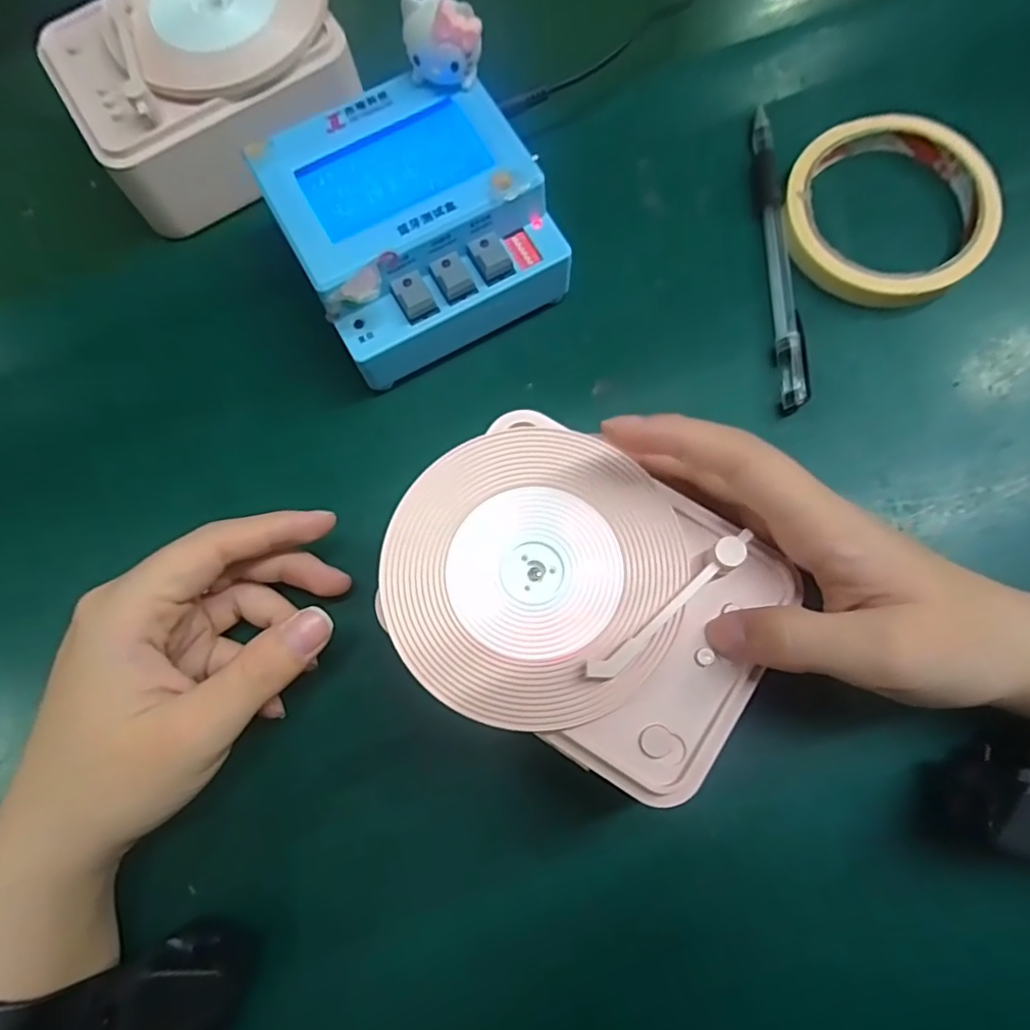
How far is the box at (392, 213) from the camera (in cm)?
24.9
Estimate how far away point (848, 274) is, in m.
0.259
